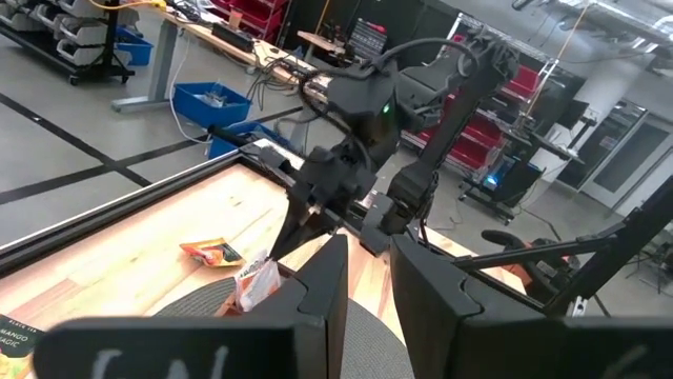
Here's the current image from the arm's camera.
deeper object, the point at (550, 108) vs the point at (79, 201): the point at (550, 108)
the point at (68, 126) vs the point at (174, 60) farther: the point at (174, 60)
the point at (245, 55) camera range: 6 feet
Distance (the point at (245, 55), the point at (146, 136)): 3 feet
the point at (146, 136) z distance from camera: 7 feet
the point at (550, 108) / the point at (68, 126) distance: 14 feet
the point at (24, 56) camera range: 8 feet
